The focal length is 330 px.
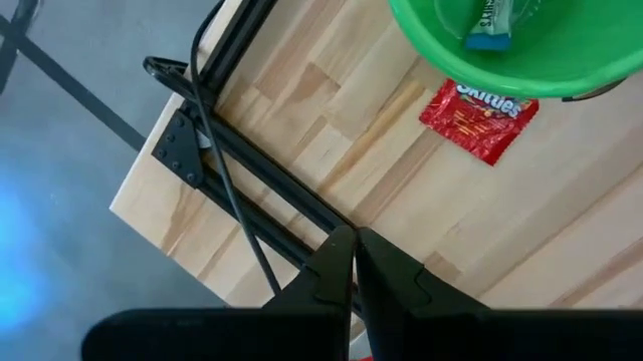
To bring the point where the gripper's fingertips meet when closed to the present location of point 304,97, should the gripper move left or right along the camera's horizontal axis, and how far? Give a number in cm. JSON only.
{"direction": "left", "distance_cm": 2.9}

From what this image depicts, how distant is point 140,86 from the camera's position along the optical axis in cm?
123.2

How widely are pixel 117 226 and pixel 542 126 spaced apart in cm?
161.4

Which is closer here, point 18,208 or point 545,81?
point 545,81

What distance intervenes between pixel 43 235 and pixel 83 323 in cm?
49.4

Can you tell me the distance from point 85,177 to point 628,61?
171.3cm

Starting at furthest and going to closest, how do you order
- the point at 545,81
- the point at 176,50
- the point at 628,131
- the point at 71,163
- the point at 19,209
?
1. the point at 19,209
2. the point at 71,163
3. the point at 176,50
4. the point at 628,131
5. the point at 545,81

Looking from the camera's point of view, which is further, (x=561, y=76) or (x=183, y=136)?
(x=183, y=136)

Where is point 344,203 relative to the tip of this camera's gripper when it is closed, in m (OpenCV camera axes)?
(0.011, 0.001, 0.236)

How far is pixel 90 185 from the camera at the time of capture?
4.594ft

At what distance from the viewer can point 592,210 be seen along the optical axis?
11.92 inches

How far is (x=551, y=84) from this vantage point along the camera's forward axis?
16.0cm

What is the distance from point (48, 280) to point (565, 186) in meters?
2.12

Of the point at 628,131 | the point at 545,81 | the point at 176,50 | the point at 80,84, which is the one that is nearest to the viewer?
the point at 545,81

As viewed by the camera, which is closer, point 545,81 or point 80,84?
point 545,81

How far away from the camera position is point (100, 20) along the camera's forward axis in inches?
47.10

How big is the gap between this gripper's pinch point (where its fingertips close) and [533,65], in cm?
19.3

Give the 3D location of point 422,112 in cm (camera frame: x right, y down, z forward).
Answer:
(9.1, -6.6, 30.3)

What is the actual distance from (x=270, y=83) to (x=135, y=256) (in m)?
1.45

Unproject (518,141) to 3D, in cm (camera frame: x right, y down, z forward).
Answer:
(18.0, -3.9, 29.8)

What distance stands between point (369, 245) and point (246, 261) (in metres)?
0.32

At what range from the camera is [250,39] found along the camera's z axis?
1.020 feet

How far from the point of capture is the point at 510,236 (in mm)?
323

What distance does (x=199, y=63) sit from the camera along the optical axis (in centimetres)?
32.2

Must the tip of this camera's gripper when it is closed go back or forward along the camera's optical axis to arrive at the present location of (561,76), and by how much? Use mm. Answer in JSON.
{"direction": "forward", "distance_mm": 56}

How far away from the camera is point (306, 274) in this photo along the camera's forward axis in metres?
0.07

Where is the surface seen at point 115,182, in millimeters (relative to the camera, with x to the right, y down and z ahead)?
(-888, -7, 1370)
